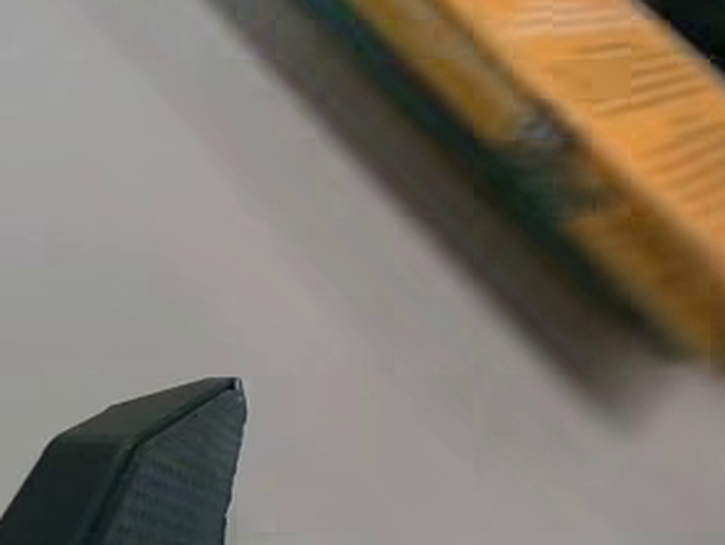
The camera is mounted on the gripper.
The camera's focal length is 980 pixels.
Prompt: Check whether the distance from the camera to the spot at pixel column 699, row 336 exceeds 70 cm. Return a boolean.
Response: False

Prompt: which one is more distant the spot at pixel column 496, row 18 or the spot at pixel column 38, row 528
Response: spot at pixel column 496, row 18

Prompt: Give me the depth of the spot at pixel column 491, row 65. (in centimeters) No need to be exact. Digits only.
Response: 33

Prompt: What's the distance from my viewpoint to the spot at pixel column 548, row 319? (in centimeters) No need to be exact. Digits only.
Response: 34

